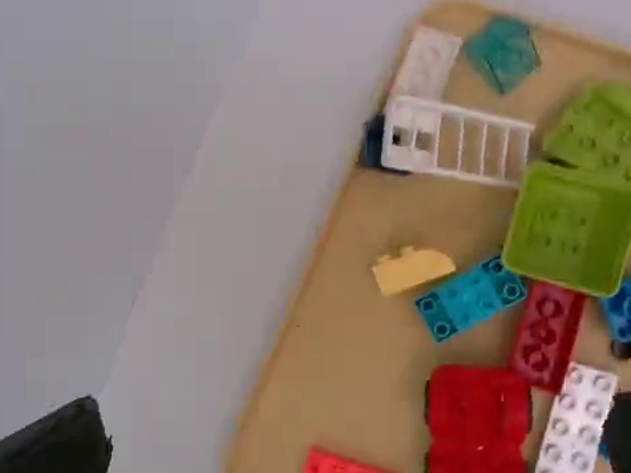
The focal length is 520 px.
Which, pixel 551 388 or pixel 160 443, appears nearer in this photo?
pixel 551 388

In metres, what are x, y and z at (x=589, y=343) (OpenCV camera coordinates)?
(0.172, 0.067, 0.312)

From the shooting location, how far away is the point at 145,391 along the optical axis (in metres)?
0.40

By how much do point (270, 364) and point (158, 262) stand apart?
0.12 meters

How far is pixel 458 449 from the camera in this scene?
0.31m

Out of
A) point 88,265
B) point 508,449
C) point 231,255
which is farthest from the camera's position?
point 231,255

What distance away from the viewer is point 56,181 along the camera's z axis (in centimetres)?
29.0

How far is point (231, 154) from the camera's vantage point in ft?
1.29

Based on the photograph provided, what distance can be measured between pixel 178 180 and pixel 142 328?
0.382 ft

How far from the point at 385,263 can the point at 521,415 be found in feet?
0.39

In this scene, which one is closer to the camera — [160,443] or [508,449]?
[508,449]

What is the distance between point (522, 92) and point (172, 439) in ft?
1.15

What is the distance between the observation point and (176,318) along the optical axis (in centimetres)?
39.7

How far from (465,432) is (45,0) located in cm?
31.3

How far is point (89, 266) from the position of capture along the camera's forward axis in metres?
0.34

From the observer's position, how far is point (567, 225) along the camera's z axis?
0.29 meters

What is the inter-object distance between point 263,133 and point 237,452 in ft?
0.76

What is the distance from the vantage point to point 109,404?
40.9 centimetres

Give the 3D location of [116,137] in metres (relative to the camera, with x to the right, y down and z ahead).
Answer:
(-0.119, -0.059, 0.319)

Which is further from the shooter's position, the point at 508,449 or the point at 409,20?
the point at 409,20

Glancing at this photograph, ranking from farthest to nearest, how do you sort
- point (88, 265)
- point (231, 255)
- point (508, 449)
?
point (231, 255), point (88, 265), point (508, 449)

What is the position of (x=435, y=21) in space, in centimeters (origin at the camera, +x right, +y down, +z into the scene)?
(8.3, -14.9, 35.3)

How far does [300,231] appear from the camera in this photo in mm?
372
